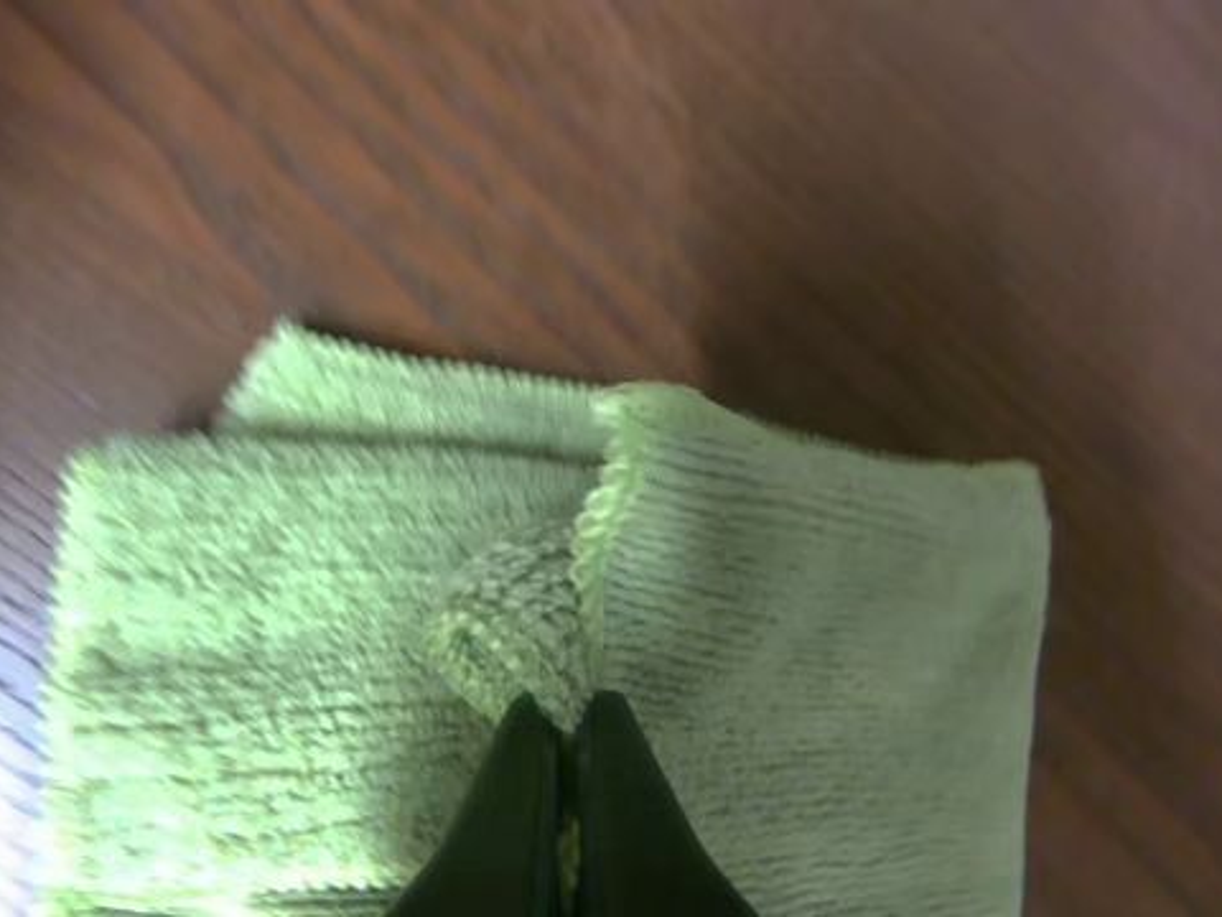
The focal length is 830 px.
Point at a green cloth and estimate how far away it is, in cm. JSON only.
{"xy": [446, 536], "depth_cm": 14.5}
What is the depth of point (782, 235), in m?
0.181
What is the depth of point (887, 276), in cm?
18.6
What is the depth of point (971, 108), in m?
0.194
